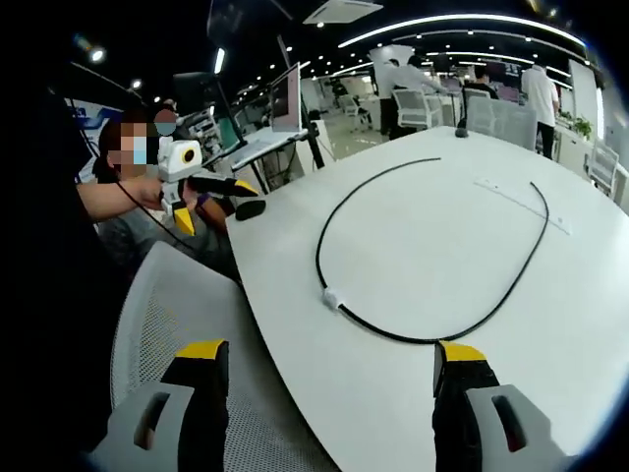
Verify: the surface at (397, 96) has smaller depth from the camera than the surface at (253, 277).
no
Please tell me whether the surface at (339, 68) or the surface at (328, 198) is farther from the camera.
That would be the surface at (339, 68).
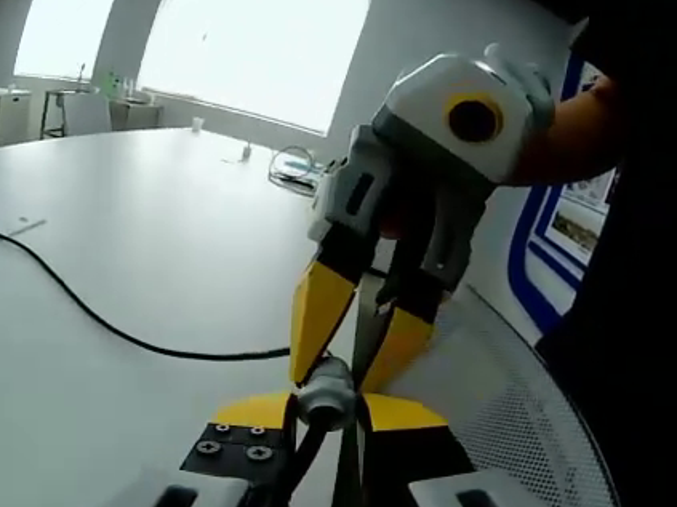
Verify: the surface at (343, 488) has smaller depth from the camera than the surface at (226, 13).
yes
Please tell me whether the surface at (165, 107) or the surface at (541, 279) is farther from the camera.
That would be the surface at (165, 107).
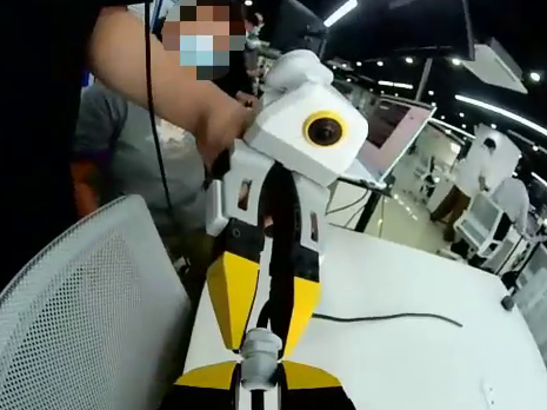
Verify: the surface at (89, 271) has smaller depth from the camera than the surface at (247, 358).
no
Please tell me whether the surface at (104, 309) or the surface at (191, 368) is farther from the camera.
That would be the surface at (191, 368).
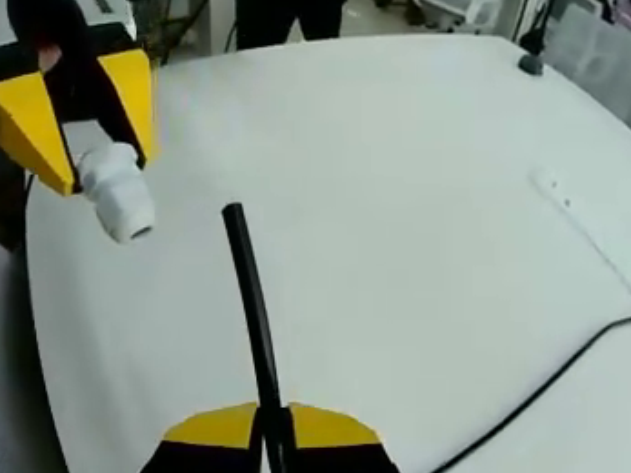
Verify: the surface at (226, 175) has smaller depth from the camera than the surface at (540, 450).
no
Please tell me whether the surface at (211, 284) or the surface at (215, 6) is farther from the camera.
That would be the surface at (215, 6).
